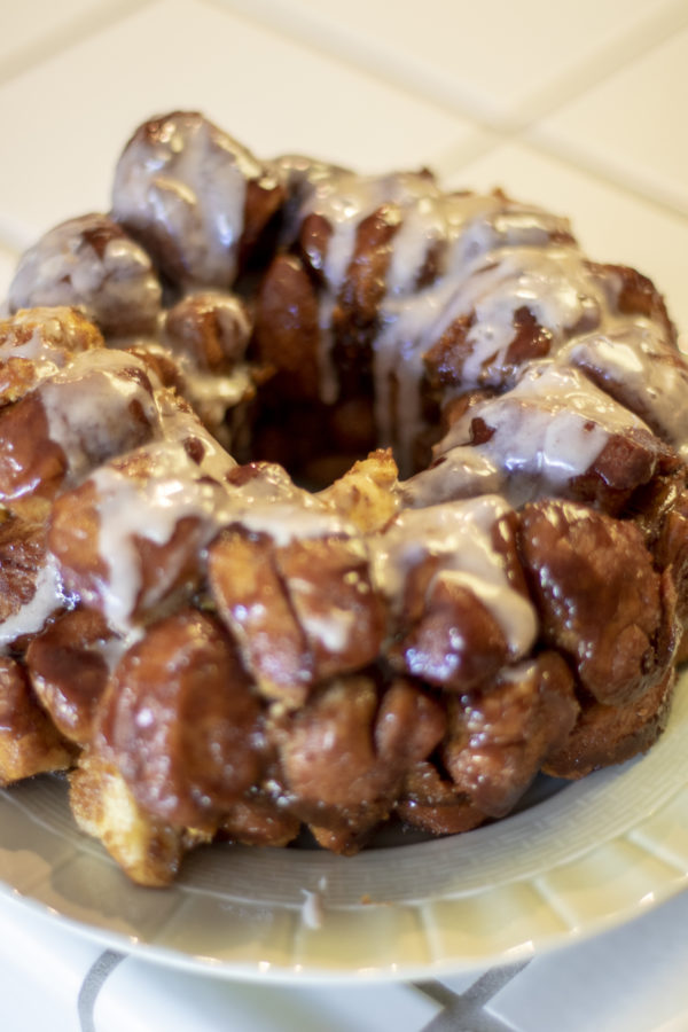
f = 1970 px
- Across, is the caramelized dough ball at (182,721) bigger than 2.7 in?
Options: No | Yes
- No
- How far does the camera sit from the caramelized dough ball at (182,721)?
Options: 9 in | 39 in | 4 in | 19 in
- 19 in
